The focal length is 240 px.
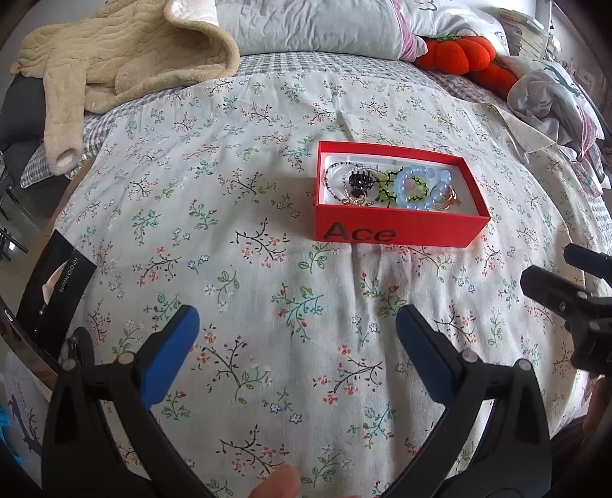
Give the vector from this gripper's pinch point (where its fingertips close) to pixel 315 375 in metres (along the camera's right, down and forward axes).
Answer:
(0.016, 0.074, 0.038)

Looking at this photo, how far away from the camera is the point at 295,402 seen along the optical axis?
0.155m

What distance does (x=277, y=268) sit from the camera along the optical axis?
0.730 ft

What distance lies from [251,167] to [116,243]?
20.8 cm

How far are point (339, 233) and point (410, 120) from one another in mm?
327

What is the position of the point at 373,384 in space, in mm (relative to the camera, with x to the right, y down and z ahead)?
(65, 119, 162)

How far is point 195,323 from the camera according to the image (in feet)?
0.331

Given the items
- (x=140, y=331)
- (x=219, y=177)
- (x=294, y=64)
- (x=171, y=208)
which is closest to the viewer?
(x=140, y=331)

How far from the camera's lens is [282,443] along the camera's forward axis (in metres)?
0.134

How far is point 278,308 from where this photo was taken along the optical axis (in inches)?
8.03

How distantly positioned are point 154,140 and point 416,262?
0.496m

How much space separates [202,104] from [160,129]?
10.8 centimetres

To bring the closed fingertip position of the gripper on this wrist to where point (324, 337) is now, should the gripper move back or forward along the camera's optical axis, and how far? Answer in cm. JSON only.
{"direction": "forward", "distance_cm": 5.8}

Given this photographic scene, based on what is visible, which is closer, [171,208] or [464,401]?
[464,401]

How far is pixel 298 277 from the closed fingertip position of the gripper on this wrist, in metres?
0.087

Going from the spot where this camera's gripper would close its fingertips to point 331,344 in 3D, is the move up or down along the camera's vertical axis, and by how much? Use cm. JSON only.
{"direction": "down", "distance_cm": 5.3}

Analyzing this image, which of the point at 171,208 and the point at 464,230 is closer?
the point at 464,230

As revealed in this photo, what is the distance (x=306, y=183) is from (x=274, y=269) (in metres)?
0.117

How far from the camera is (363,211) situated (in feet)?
0.624

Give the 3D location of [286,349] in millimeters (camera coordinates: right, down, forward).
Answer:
(-8, 91, 182)

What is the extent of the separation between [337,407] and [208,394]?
4.19 inches

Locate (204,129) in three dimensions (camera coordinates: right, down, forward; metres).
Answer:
(-0.170, -0.209, 0.383)

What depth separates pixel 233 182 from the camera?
282 millimetres

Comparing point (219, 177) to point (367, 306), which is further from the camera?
point (219, 177)

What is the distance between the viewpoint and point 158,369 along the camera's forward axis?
2.49 inches

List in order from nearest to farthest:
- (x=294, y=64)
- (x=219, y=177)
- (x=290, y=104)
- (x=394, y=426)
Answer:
(x=394, y=426) → (x=219, y=177) → (x=290, y=104) → (x=294, y=64)

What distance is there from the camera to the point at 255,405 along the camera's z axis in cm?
15.3
